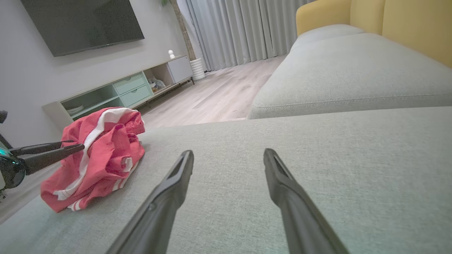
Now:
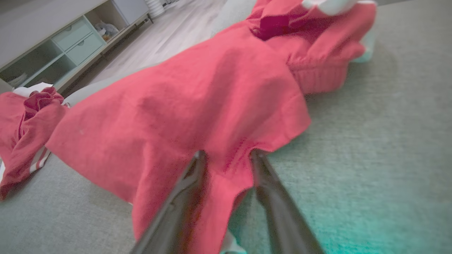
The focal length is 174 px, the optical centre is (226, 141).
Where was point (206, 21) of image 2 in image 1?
[239, 89]
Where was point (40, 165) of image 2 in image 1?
[120, 187]
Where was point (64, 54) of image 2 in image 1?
[118, 97]
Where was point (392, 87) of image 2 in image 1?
[396, 173]
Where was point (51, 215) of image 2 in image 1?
hidden
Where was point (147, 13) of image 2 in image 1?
[191, 76]
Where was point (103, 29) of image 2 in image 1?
[153, 83]
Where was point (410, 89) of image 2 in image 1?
[408, 175]
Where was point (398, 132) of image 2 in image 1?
[399, 202]
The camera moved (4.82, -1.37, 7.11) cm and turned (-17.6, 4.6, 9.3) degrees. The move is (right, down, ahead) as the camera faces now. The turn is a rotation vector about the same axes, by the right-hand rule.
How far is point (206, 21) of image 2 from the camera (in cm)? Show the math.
In image 1: (239, 89)
Lens distortion: small
Without the rotation = (239, 89) rotated by (17.6, -4.6, -9.3) degrees = (211, 22)
Shift in x = 211 - 206 = 5 px, too small to triangulate
Depth by eye ≈ 163.7 cm
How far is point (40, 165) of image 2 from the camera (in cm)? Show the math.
In image 1: (120, 187)
Lens distortion: too large to triangulate
Depth by eye ≈ 20.8 cm
